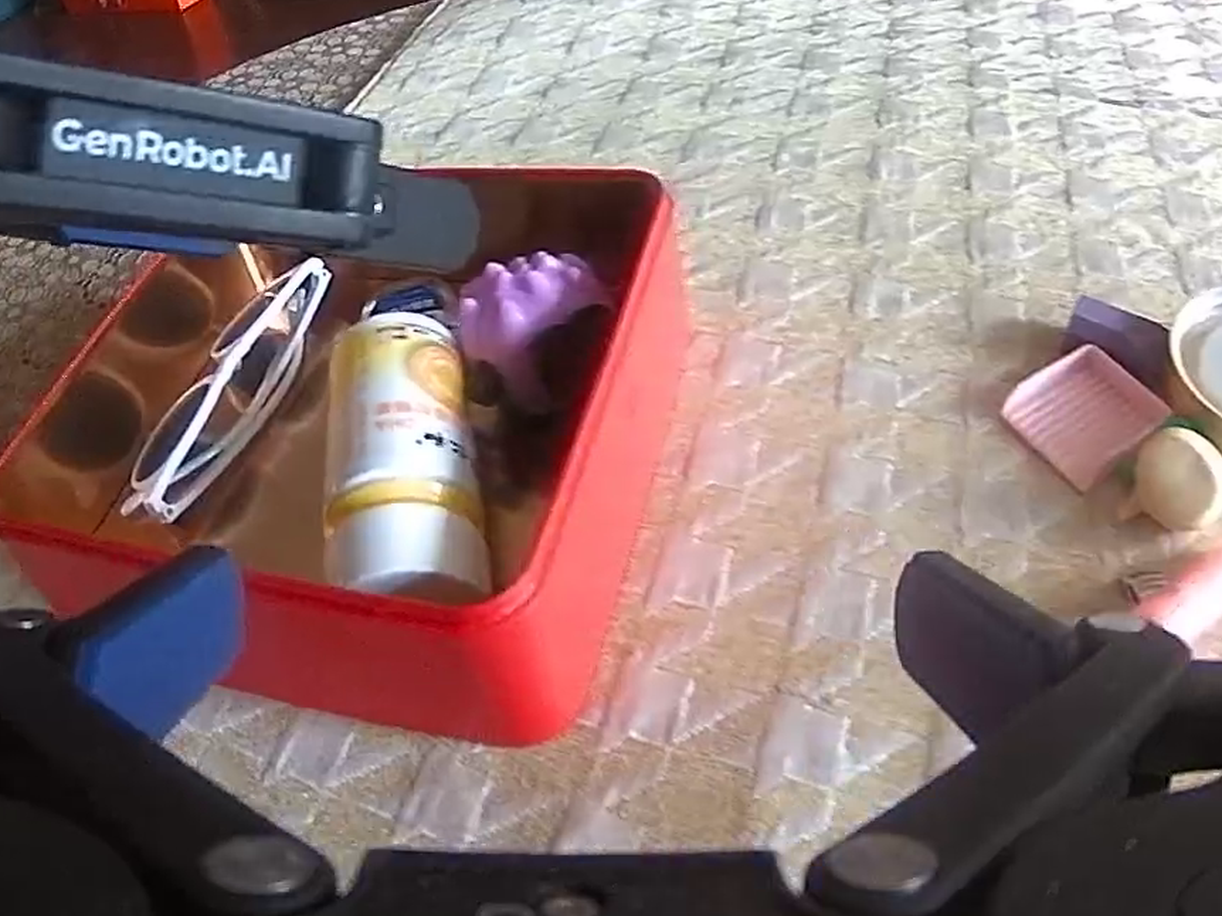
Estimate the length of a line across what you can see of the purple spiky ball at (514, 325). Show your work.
True span: about 4.5 cm
Endpoints: (488, 368), (562, 252)
Apparent span = sqrt((562 - 488)^2 + (368 - 252)^2) = 138 px
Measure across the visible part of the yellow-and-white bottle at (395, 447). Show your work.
True span: about 4.2 cm
Endpoints: (326, 450), (473, 445)
Apparent span = sqrt((473 - 326)^2 + (450 - 445)^2) = 147 px
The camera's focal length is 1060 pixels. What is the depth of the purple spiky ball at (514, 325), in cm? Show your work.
Depth = focal length * true span / apparent span = 1060 * 4.5 / 138 = 34.6 cm
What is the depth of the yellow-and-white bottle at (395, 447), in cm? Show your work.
Depth = focal length * true span / apparent span = 1060 * 4.2 / 147 = 30.3 cm
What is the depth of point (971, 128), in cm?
46.1
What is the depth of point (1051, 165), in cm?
42.9
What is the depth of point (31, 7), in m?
2.54
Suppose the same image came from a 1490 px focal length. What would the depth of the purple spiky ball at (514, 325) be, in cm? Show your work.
Depth = focal length * true span / apparent span = 1490 * 4.5 / 138 = 48.6 cm
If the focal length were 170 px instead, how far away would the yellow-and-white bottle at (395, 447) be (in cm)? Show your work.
Depth = focal length * true span / apparent span = 170 * 4.2 / 147 = 4.9 cm
